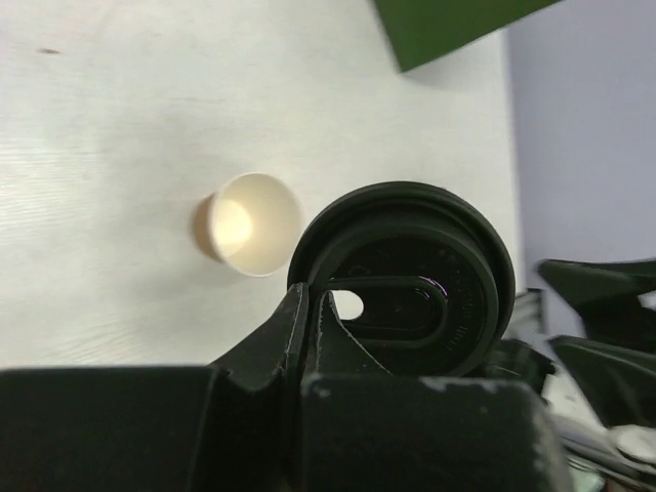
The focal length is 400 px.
Prompt: What's the depth of the spot at pixel (588, 203) in this frame? Roughly is fine.
Response: 71 cm

Prompt: Depth check: which is nearer the camera, the spot at pixel (561, 65) or the spot at pixel (246, 310)?
Response: The spot at pixel (246, 310)

Prompt: The spot at pixel (165, 211) or the spot at pixel (485, 246), farther from camera?
Response: The spot at pixel (165, 211)

Prompt: From where this photo was taken, how far away is the spot at pixel (399, 366)? Roughly is fine.
Response: 16 cm

Prompt: How far does the camera sit from the spot at pixel (544, 158)? Roughly is fine.
Response: 76 cm

Prompt: Not the pixel distance, the real one: how far is the spot at pixel (246, 310) from the spot at pixel (544, 158)? Roughly is fine.
Response: 64 cm

